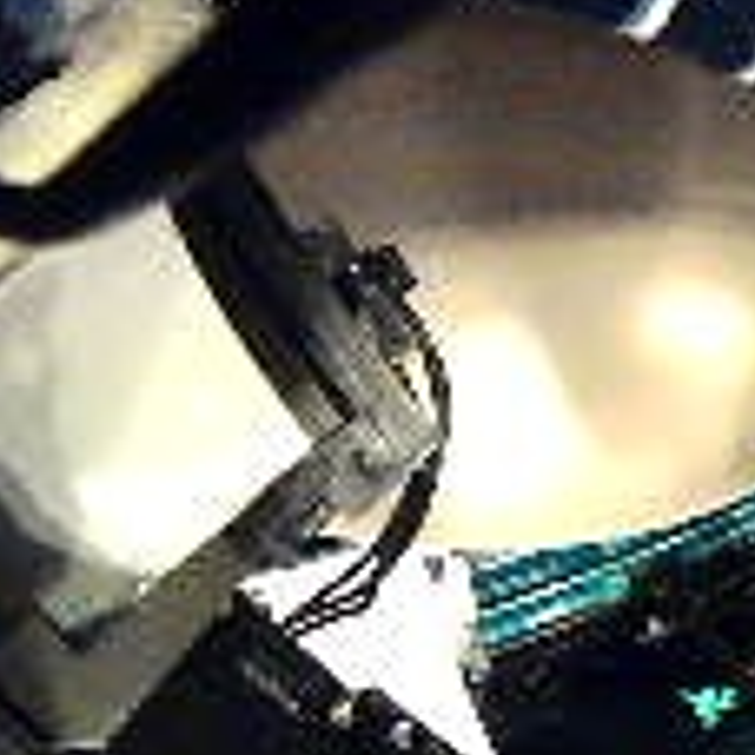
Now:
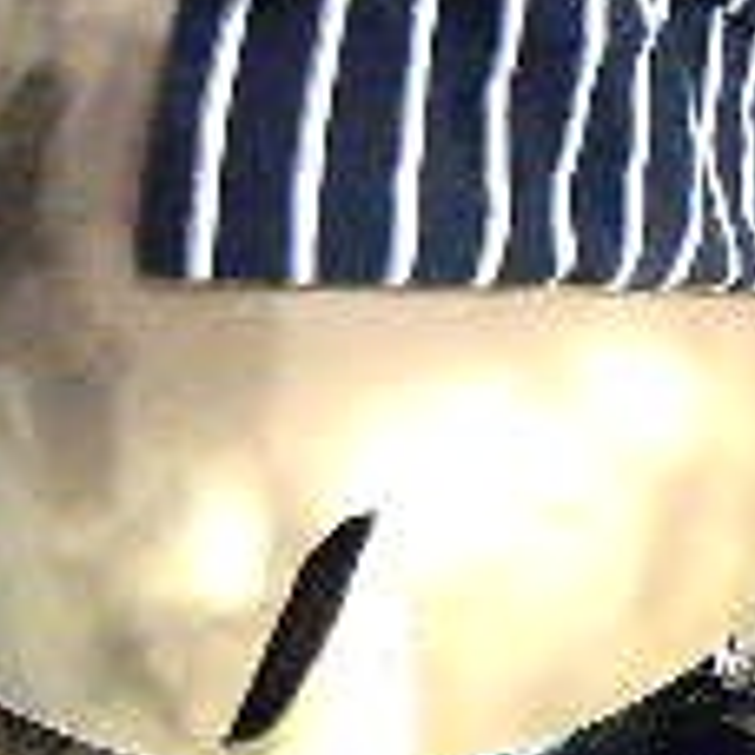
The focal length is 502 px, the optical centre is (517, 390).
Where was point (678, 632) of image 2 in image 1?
out of view
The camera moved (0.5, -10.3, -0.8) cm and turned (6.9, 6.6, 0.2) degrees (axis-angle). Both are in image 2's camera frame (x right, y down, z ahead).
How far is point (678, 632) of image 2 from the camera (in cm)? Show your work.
Match in image 1: out of view, so can't triangulate
Depth by eye: about 30.6 cm
